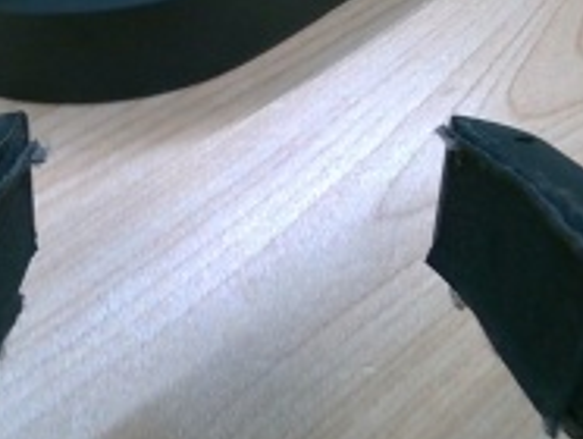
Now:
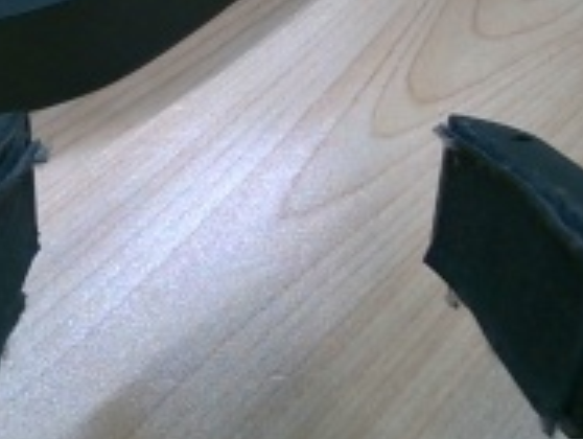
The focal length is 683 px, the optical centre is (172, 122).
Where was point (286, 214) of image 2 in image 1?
[383, 215]
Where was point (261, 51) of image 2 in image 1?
[361, 57]
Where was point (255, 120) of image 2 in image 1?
[353, 123]
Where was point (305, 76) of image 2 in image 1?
[404, 84]
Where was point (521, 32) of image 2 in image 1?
out of view
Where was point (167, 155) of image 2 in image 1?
[266, 149]
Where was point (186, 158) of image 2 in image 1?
[285, 154]
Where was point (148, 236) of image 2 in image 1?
[246, 225]
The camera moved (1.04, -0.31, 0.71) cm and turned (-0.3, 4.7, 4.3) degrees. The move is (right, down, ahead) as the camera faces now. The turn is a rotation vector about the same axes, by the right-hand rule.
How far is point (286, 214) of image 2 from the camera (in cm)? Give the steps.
Same point in image 1: (383, 215)
Lens distortion: small
Without the rotation = (383, 215) rotated by (0.3, -4.7, -4.3) degrees = (329, 196)
Parallax in x = 329 - 286 = 43 px
Pixels from centre = 329 - 172 = 157 px
Depth = (focal length × move right - pixels from centre × move ahead) / parallax = (683 × 1.04 - 157 × 0.71) / 43 = (710.32 - 111.47) / 43 = 598.85 / 43 = 13.9 cm
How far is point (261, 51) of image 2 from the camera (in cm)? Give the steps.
Same point in image 1: (361, 57)
Lens distortion: small
Without the rotation = (361, 57) rotated by (0.3, -4.7, -4.3) degrees = (297, 43)
Parallax in x = 297 - 261 = 36 px
Pixels from centre = 297 - 172 = 125 px
Depth = (focal length × move right - pixels from centre × move ahead) / parallax = (683 × 1.04 - 125 × 0.71) / 36 = (710.32 - 88.75) / 36 = 621.57 / 36 = 17.3 cm
